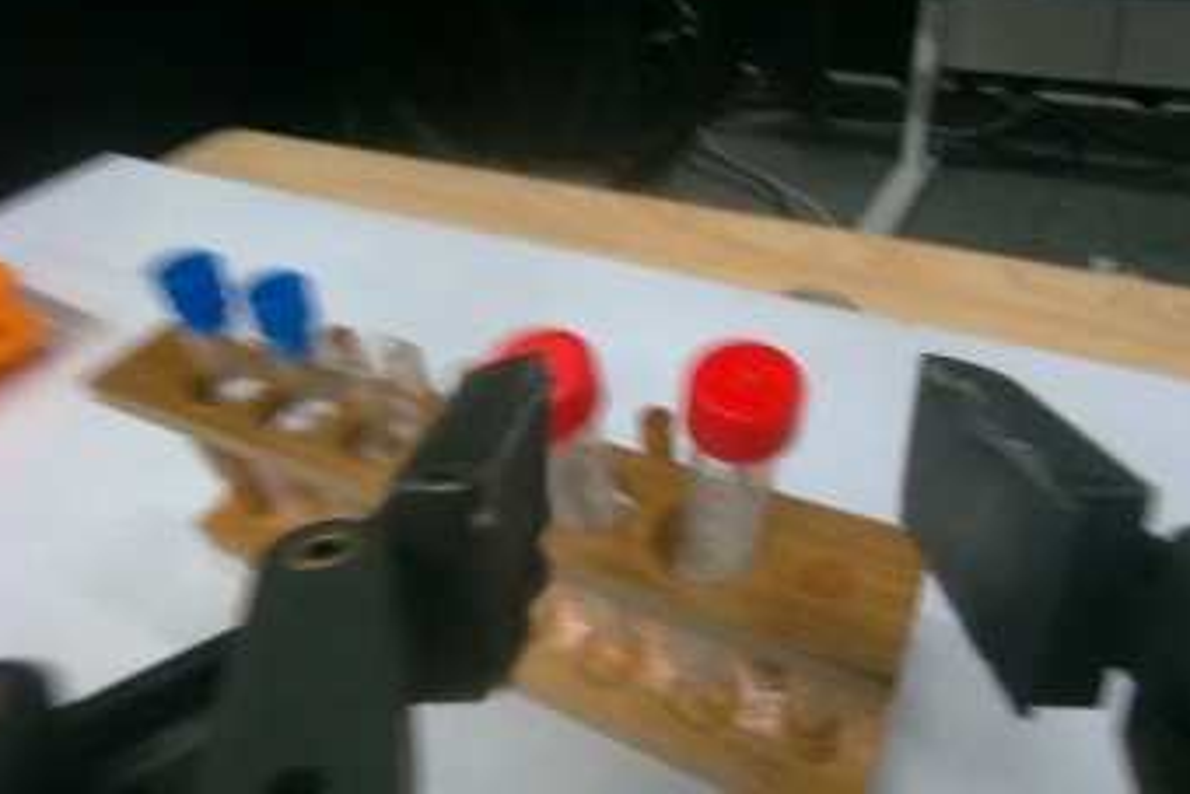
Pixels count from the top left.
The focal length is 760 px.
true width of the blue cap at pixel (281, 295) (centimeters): 1.3
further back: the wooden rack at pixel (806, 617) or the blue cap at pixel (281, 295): blue cap
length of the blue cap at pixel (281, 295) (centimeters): 2.1
